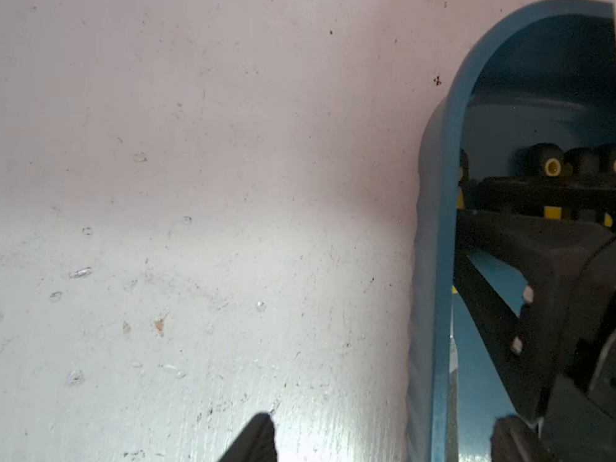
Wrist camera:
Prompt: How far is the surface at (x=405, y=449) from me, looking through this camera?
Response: Estimated at 19.5 centimetres.

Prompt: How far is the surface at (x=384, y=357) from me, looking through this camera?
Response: Estimated at 19.2 centimetres.

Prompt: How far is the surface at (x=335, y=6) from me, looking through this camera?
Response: Estimated at 18.1 centimetres.

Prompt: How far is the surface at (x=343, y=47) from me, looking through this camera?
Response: Estimated at 18.2 centimetres.

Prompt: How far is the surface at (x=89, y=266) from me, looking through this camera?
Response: Estimated at 18.3 centimetres.

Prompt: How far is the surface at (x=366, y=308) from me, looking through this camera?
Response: Estimated at 19.0 centimetres.

